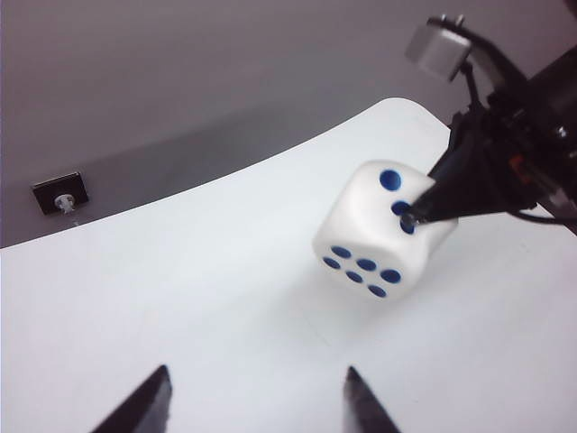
[request] From where this photo was taken, how far away is point (x=481, y=200) (cm)? Tell me briefly.
[reply] The picture puts point (x=481, y=200) at a depth of 26.1cm.
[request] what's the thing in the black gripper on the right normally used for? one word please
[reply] games
[request] Which is farther away in this picture, point (x=263, y=260) or point (x=277, y=170)? Use a full sentence.
[reply] Given point (x=263, y=260) and point (x=277, y=170), the farther one from the lens is point (x=277, y=170).
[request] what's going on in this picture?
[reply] a black robotic gripper is holding a big white die with blue dots over a white table, with a grey wall behind it.
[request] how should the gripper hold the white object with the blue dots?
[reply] gently, by two opposite sides
[request] From where the camera sits, does the dice at (x=374, y=238) lie nearer than the point at (x=59, y=191)? Write 1 for yes and 0 for no.
[reply] 1
